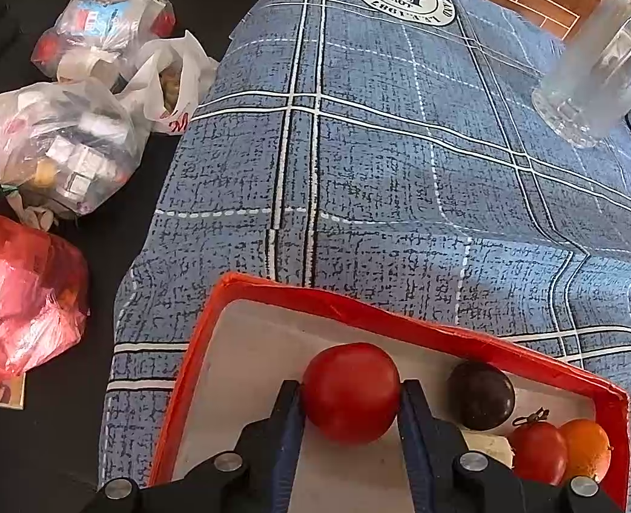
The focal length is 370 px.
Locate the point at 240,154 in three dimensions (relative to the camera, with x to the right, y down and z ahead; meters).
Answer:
(-0.038, -0.051, 0.180)

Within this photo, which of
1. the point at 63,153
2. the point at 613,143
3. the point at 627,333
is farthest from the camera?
the point at 63,153

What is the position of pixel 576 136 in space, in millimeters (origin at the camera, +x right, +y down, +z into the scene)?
(229, -115, 262)

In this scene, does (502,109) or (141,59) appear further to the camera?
(141,59)

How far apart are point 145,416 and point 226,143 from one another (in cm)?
13.4

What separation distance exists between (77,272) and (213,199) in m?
0.370

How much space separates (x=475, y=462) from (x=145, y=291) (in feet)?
0.444

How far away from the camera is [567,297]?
184 mm

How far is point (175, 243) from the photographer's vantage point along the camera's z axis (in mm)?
155

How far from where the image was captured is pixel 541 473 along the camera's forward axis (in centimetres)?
10.7

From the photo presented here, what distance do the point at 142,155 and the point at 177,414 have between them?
0.543m

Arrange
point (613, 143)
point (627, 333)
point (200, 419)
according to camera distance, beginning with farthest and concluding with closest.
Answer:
point (613, 143) > point (627, 333) > point (200, 419)

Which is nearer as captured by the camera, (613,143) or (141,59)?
(613,143)

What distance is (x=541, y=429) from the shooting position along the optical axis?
0.383 feet

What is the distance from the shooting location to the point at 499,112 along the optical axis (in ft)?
0.833

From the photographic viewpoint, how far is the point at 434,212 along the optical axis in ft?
0.621

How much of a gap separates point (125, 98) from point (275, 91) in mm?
452

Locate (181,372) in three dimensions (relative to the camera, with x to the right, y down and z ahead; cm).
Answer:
(-3.7, 3.1, 9.5)

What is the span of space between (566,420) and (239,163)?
0.206 m

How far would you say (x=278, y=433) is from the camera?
0.287 ft

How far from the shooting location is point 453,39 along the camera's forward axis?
293 millimetres

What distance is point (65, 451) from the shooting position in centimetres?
35.6

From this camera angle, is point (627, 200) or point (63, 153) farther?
point (63, 153)
